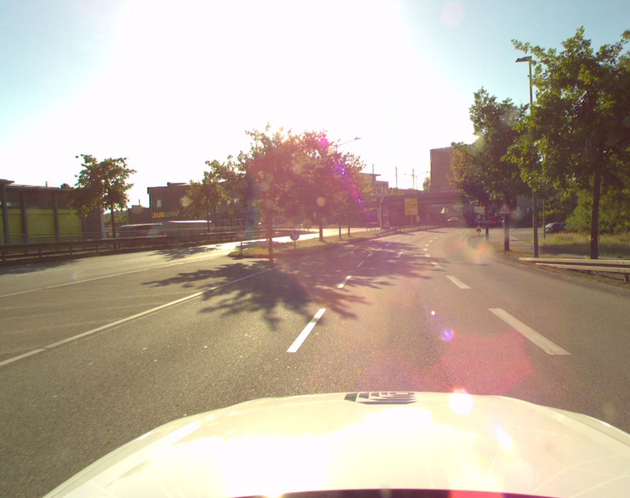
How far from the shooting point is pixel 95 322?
779 centimetres

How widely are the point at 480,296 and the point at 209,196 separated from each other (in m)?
33.0

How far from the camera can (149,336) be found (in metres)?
6.74

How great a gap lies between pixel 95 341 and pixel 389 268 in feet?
38.3

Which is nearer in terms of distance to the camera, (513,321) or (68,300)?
(513,321)

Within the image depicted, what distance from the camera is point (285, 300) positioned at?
952cm

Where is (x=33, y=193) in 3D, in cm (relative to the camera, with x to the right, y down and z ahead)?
(-2405, -488, 4116)

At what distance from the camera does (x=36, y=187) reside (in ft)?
155

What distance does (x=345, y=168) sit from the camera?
117ft

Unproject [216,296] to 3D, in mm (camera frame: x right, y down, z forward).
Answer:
(-2156, 1050, 10331)

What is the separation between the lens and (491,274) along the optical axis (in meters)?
13.9

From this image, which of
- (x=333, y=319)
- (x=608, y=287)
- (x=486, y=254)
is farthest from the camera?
(x=486, y=254)

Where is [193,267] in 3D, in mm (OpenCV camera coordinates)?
(-4665, 696, 18044)

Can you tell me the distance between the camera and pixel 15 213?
130ft

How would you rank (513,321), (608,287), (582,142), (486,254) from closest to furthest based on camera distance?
(513,321), (608,287), (582,142), (486,254)

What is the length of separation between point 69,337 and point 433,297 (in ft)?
22.0

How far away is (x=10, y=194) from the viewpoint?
3934 centimetres

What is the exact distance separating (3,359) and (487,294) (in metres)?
8.57

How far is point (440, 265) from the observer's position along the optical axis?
17361 mm

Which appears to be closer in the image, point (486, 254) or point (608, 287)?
point (608, 287)

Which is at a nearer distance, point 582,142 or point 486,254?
point 582,142

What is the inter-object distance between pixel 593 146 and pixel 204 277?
496 inches

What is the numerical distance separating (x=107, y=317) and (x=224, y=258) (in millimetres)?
14847
